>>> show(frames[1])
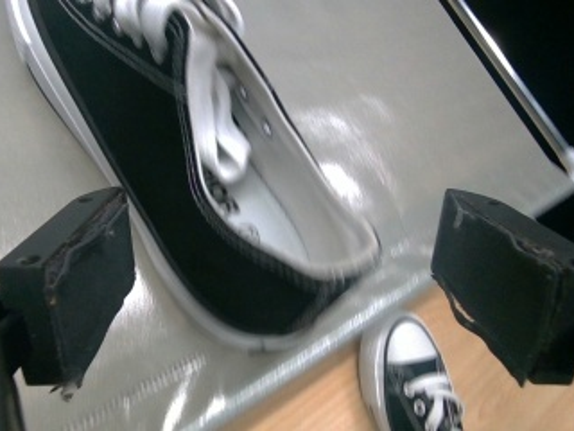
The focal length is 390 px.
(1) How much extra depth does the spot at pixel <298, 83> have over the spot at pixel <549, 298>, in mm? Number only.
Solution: 429
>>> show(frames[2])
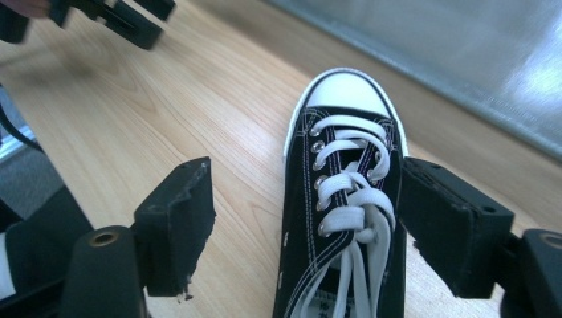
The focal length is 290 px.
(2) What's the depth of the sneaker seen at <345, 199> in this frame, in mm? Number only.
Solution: 141
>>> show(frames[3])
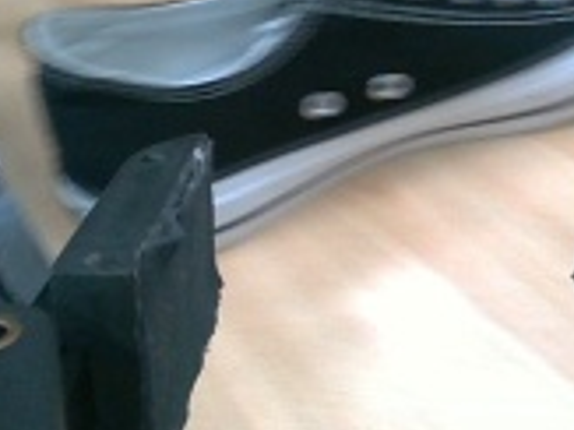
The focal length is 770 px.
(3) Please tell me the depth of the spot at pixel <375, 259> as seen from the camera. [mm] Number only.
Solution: 243
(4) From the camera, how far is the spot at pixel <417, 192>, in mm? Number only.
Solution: 256
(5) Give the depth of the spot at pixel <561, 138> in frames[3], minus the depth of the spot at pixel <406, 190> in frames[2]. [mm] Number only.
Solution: 165
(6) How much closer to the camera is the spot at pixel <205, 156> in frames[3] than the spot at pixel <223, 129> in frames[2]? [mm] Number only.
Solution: 164
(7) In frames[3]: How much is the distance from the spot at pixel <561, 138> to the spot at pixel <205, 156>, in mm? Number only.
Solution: 191
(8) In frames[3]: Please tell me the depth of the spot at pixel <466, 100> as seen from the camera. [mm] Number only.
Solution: 246
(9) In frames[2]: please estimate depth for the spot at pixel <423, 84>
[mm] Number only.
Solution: 269
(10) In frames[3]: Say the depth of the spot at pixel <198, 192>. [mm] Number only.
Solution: 92
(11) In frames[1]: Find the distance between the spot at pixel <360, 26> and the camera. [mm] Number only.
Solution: 581
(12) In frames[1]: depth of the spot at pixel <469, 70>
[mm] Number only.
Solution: 640
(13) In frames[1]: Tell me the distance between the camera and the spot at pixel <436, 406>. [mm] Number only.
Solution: 352
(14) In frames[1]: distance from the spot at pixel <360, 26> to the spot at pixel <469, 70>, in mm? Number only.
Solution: 199
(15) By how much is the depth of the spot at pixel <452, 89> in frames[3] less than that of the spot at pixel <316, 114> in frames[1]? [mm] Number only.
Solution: 252
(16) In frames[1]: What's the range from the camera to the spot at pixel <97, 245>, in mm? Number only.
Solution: 79
